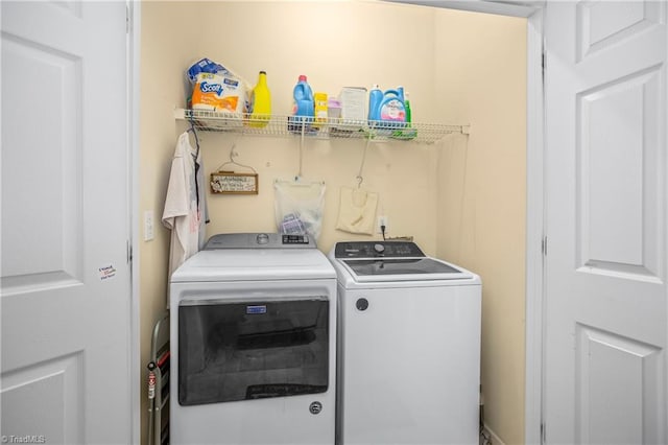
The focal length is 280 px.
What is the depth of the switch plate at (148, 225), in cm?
134.2
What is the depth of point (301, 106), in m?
1.75
